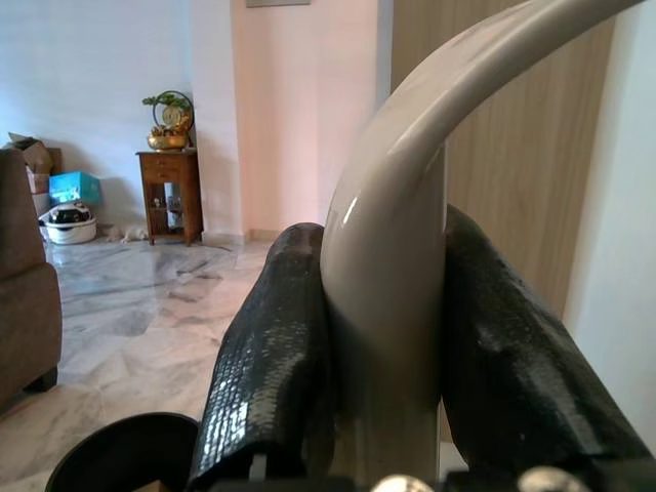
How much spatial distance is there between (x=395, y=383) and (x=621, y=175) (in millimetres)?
952

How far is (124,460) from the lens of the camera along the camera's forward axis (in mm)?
875

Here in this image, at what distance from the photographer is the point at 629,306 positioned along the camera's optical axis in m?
0.777

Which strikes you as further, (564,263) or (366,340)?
(564,263)

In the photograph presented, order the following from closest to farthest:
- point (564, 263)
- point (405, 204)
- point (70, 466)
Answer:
point (405, 204) → point (70, 466) → point (564, 263)

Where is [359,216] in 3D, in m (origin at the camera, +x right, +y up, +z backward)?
(0.004, 0.004, -0.063)

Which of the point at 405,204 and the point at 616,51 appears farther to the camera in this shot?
the point at 616,51

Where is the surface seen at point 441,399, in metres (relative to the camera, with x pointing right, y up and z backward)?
(0.020, -0.029, -0.075)

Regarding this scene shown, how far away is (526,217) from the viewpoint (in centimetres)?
96.5

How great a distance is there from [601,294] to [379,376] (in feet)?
3.181

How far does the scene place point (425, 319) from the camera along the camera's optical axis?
0.216 feet

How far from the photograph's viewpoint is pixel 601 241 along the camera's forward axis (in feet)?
2.853

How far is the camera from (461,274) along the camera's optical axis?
0.064 metres

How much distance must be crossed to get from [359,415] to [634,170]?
0.931m

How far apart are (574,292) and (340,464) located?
1050mm

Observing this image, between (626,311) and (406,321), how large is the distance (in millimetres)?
914

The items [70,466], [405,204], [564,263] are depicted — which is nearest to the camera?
[405,204]

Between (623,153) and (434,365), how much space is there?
95.7 centimetres

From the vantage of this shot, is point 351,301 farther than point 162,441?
No

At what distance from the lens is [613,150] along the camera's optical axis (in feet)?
2.777

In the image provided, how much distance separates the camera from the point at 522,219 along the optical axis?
0.968 meters

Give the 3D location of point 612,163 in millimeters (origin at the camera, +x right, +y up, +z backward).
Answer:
(579, 157, -848)

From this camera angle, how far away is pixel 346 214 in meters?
0.064
